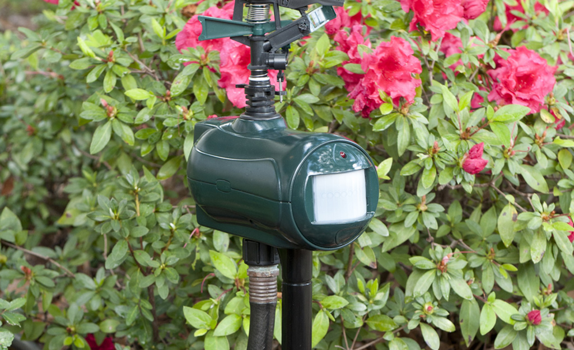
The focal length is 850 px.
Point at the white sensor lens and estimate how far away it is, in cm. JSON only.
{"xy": [339, 196], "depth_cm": 75.7}
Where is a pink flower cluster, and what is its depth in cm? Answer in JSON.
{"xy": [378, 70], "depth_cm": 95.3}
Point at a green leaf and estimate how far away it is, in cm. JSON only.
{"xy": [469, 320], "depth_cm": 101.4}
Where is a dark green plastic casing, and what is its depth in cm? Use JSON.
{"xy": [271, 181], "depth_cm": 74.9}
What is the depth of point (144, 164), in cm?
127.2
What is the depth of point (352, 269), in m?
1.08
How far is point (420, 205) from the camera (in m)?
1.01
